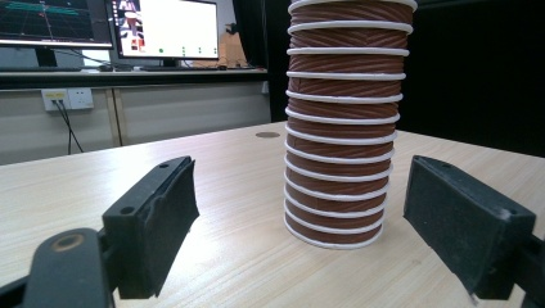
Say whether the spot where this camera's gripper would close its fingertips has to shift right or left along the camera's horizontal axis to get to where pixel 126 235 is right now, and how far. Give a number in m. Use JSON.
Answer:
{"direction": "left", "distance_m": 0.043}

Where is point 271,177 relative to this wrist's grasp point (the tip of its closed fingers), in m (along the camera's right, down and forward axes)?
(-0.011, 0.022, 0.237)

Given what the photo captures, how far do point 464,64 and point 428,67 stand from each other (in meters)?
0.08

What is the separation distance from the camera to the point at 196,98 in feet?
4.89

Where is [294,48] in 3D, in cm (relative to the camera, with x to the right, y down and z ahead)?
(1.6, -7.5, 19.7)

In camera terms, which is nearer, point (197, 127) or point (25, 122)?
point (25, 122)

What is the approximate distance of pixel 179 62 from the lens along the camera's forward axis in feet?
5.72

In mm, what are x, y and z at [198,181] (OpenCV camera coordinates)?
(-90, 33, 337)

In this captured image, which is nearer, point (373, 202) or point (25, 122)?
point (373, 202)

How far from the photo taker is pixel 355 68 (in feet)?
0.57

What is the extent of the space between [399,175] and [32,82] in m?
1.25

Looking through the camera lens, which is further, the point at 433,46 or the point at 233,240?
the point at 433,46

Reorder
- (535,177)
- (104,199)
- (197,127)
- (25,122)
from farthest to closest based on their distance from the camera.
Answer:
1. (197,127)
2. (25,122)
3. (535,177)
4. (104,199)

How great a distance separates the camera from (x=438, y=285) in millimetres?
179

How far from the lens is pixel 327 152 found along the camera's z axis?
0.638ft

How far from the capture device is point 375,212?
0.21 meters

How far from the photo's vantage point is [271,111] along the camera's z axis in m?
1.48

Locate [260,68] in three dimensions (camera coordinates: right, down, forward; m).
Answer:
(-0.068, -0.465, 1.511)

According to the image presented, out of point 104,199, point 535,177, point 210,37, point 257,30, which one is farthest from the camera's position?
point 257,30

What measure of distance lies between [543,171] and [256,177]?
38.5cm

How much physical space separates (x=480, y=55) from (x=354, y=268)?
0.69m

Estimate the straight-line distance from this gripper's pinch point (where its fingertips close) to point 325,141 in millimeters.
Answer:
82

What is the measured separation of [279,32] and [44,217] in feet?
4.18

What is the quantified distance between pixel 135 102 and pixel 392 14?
137.9 centimetres

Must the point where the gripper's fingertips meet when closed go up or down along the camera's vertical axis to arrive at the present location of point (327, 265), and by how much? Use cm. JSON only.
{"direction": "down", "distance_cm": 7.1}

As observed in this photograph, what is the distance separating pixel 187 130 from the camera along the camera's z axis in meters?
1.51

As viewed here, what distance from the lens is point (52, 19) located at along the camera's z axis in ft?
4.36
